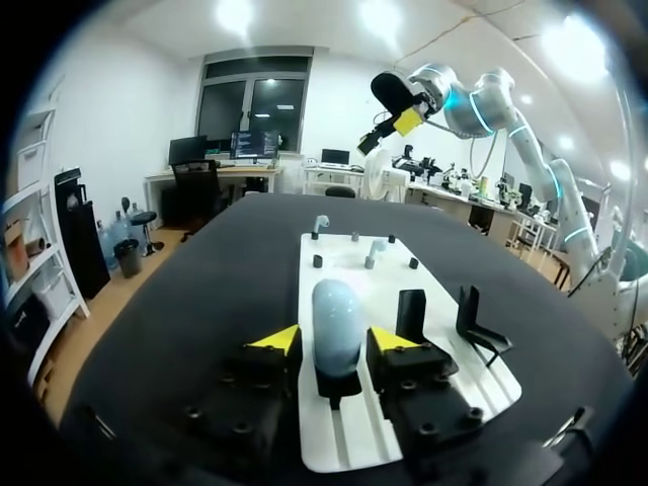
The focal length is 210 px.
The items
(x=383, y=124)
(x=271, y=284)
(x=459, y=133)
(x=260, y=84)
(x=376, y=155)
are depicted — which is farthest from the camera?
(x=260, y=84)

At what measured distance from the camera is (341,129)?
2.320 meters

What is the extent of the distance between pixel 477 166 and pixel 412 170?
5.865 ft

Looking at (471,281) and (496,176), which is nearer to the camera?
(471,281)

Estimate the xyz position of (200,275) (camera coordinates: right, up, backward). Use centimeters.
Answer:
(-14.7, -3.1, -20.2)

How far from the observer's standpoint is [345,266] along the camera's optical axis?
24.5cm

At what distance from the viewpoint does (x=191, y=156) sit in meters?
1.819

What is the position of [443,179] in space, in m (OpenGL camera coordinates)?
(1.314, 0.807, -2.203)

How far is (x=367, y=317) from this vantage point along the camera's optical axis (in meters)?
0.168

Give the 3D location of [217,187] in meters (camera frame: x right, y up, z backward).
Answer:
(-0.924, 0.474, -1.467)

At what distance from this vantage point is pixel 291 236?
331 millimetres

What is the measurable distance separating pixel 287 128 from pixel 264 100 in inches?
20.19

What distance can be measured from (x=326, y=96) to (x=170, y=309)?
9.041 ft

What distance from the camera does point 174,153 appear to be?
1.710m

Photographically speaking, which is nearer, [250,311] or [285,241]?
[250,311]

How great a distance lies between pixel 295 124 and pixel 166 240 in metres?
2.040

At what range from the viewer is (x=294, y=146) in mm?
2443

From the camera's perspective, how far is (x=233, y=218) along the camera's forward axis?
39.4cm

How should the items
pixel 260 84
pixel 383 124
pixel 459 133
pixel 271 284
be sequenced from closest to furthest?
pixel 271 284
pixel 383 124
pixel 459 133
pixel 260 84

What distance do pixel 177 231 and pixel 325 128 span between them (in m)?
2.133

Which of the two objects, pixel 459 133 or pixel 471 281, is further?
pixel 459 133

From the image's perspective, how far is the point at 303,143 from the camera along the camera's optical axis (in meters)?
2.360

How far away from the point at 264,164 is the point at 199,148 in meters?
0.811
